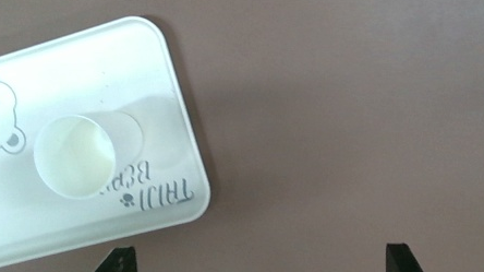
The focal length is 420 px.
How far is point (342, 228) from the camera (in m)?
0.44
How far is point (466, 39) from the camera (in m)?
0.41
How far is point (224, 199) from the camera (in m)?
0.45
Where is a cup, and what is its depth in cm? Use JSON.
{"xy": [82, 151], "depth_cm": 44.1}
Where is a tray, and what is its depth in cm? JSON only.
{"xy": [4, 217], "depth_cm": 47.6}
